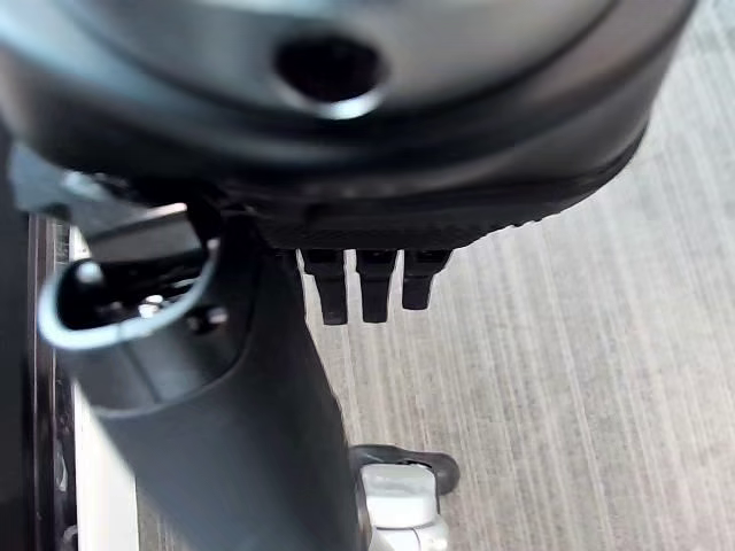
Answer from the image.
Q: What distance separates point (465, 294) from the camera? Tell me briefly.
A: Judging by eye, point (465, 294) is 52.9cm from the camera.
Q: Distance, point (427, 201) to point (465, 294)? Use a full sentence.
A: The vector from point (427, 201) to point (465, 294) has a length of 48.8cm.
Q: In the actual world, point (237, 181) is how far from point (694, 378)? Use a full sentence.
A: The segment joining point (237, 181) and point (694, 378) has a length of 60.9cm.
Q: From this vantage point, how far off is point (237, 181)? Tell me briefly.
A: Point (237, 181) sits 5.1cm from the camera.
